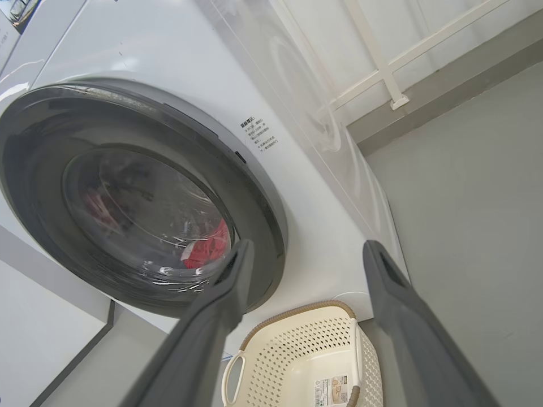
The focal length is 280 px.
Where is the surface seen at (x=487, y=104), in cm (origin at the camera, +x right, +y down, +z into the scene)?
(70.2, -32.3, 82.1)

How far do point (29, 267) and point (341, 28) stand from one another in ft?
6.228

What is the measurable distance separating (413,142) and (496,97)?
0.287m

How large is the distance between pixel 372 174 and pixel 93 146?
0.631 meters

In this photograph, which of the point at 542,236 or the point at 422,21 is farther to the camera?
the point at 422,21

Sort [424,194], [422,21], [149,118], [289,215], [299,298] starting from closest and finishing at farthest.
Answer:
[149,118]
[289,215]
[299,298]
[424,194]
[422,21]

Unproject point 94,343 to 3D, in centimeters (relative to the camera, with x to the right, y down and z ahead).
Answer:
(-99.9, 79.3, 163.2)

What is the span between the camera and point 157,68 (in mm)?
350

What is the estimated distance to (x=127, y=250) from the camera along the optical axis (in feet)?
1.986

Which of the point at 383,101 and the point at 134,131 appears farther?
the point at 383,101

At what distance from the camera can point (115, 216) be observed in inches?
24.03

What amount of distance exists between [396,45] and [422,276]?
906mm

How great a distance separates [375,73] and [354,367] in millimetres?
1021

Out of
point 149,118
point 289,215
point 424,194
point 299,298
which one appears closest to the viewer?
point 149,118

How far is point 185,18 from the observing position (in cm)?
31.2

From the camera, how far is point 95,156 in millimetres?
509

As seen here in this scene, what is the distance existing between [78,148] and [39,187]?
126 millimetres

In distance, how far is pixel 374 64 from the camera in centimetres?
104.4

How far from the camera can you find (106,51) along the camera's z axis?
0.348 m

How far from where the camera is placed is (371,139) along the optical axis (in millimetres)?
1050

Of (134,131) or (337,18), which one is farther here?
(337,18)

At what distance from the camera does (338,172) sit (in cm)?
46.3

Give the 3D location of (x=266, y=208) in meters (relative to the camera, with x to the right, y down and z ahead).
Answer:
(-0.006, 0.008, 0.388)
